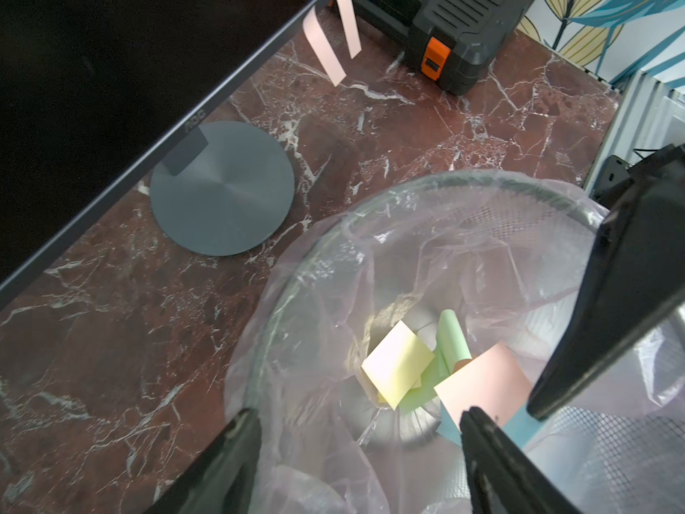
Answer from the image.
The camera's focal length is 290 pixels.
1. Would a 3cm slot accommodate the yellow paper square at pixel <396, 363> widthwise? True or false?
False
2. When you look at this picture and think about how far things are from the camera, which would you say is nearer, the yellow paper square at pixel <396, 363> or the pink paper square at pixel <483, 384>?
The pink paper square is nearer.
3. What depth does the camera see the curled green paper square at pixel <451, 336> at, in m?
It's about 0.284m away.
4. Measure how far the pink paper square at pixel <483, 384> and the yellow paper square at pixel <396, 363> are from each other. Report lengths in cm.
Looks like 9.1cm.
